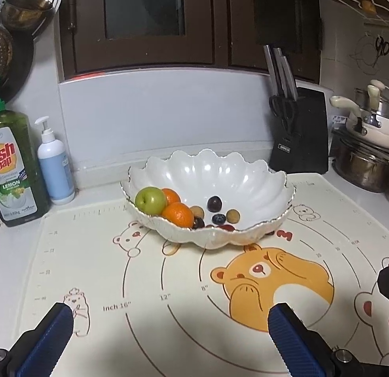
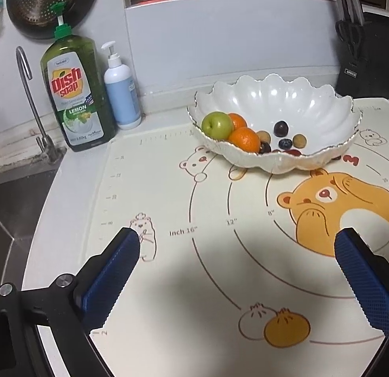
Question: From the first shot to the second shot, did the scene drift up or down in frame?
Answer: up

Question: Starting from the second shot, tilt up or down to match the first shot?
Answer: up

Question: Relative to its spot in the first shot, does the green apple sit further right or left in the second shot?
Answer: right

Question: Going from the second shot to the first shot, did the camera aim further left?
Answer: no

